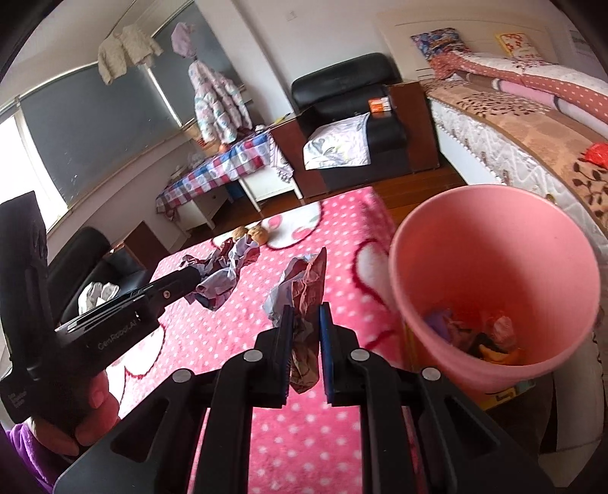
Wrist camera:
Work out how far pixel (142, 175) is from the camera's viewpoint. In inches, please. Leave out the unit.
64.9
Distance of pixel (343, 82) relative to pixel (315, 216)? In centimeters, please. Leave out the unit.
155.7
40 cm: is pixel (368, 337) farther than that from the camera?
No.
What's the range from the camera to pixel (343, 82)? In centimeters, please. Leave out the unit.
136.2
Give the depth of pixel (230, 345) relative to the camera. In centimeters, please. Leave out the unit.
25.0
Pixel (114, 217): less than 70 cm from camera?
No.
